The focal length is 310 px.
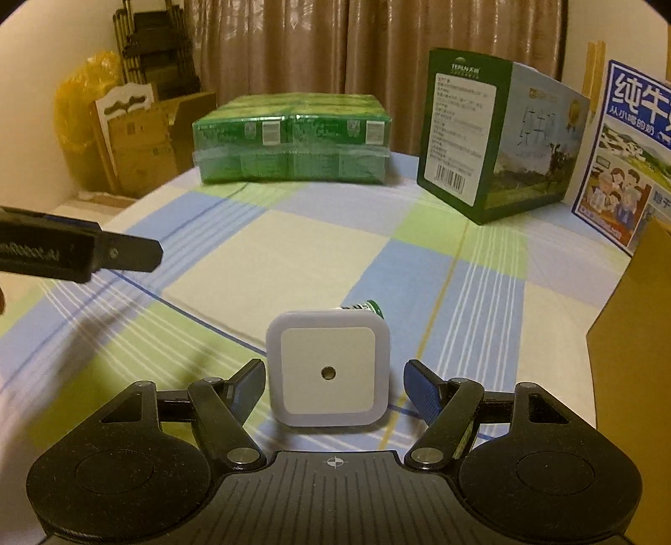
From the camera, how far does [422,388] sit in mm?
111

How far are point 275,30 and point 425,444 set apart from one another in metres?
1.650

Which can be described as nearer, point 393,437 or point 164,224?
point 393,437

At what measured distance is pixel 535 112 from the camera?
0.870 ft

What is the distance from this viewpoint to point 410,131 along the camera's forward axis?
47.61 inches

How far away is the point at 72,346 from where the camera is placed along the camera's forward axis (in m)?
0.195

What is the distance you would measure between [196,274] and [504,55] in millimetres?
1285

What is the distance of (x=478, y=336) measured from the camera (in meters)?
0.220

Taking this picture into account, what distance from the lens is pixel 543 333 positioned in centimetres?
22.1

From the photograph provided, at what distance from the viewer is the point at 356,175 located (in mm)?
398

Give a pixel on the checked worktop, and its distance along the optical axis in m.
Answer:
[269, 256], 0.287 m

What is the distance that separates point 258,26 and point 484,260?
61.08 inches

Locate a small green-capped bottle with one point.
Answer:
[368, 306]

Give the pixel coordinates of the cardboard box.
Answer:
(629,336)

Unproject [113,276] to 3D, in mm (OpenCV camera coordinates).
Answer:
(-227, -14, 263)

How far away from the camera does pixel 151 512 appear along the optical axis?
0.036 metres

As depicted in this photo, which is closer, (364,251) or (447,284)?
(447,284)

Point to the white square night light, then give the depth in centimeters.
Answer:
(328, 373), 16.0 centimeters

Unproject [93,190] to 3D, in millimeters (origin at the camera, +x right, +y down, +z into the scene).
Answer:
(-1142, -469, 1097)

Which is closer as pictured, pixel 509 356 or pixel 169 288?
pixel 509 356

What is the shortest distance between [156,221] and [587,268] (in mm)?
535
